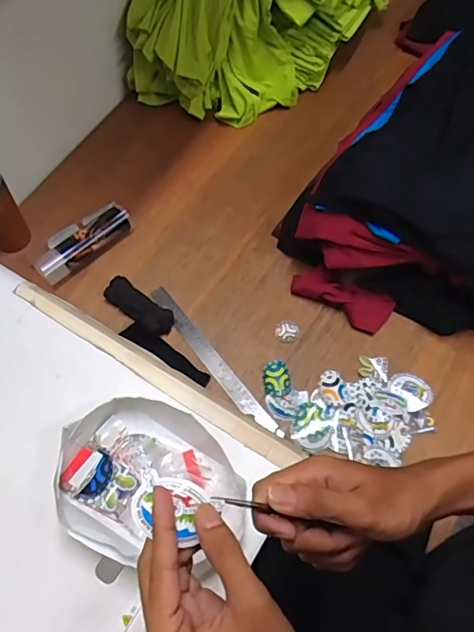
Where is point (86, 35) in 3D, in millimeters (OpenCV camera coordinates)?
(-285, -529, 939)

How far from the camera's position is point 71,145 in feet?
3.65

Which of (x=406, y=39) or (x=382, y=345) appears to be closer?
(x=382, y=345)

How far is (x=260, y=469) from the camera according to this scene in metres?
0.53

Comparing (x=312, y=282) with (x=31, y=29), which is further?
(x=31, y=29)

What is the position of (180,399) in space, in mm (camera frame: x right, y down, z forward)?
(-67, 99, 578)

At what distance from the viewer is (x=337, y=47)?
1039mm

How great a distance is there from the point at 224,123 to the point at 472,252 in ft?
1.84

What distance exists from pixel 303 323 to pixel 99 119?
660mm

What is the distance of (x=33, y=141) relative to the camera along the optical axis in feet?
3.56

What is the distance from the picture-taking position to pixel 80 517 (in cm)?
48.4

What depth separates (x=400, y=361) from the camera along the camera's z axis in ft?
2.55

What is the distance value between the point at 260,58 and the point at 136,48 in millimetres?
242

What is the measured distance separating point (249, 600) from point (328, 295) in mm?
576

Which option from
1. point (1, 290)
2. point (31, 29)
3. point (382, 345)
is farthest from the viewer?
point (31, 29)

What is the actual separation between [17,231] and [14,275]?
0.763ft

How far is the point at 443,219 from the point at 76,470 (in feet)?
1.92

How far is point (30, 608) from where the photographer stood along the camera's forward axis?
1.568 feet

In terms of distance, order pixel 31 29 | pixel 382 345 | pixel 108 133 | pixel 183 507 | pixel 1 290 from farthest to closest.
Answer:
pixel 108 133 > pixel 31 29 > pixel 382 345 > pixel 1 290 > pixel 183 507

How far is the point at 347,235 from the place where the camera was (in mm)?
742

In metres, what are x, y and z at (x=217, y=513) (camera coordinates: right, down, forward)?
(-0.013, 0.128, 0.313)

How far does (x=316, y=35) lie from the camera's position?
39.58 inches

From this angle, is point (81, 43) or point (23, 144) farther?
point (23, 144)
